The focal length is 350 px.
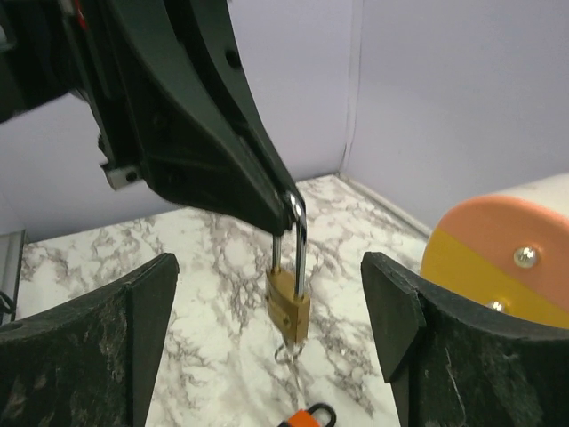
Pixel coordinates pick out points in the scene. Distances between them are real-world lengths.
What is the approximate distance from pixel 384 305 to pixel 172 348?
432 millimetres

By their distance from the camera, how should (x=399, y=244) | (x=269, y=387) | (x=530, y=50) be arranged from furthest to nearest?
(x=399, y=244) → (x=530, y=50) → (x=269, y=387)

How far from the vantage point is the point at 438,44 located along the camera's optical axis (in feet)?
2.043

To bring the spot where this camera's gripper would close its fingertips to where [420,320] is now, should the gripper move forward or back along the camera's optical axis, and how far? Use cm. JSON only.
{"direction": "back", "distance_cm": 6.1}

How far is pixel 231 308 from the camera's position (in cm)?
53.9

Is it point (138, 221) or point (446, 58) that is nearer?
point (446, 58)

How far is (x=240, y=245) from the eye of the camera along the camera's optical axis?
67.3 centimetres

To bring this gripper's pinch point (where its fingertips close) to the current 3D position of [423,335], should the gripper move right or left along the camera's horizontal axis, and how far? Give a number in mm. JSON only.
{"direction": "right", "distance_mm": 41}

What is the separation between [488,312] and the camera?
0.083m

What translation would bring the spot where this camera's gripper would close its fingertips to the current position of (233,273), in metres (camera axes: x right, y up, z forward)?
(-0.084, -0.082, 0.456)

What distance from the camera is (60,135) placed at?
2.050 feet

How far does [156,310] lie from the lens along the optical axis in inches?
4.74

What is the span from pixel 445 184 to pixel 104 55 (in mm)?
662

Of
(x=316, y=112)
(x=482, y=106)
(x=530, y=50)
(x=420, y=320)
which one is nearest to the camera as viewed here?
(x=420, y=320)

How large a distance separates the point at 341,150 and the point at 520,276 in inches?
25.56

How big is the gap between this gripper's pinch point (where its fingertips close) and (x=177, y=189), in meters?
0.066

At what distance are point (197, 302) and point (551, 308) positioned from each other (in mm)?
451

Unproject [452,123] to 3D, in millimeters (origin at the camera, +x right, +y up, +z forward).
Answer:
(305, 169, 638)

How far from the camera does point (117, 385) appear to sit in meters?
0.093

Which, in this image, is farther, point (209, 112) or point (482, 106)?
point (482, 106)

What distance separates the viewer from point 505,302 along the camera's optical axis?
37.2cm

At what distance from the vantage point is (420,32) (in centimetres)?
65.3

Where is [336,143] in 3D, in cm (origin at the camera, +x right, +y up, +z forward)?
(13.4, 19.0, 93.1)

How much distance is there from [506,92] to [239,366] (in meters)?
0.568

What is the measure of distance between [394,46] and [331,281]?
0.496 meters

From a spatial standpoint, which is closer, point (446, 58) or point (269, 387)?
point (269, 387)

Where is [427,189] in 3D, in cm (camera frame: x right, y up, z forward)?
(29.4, 5.2, 72.8)
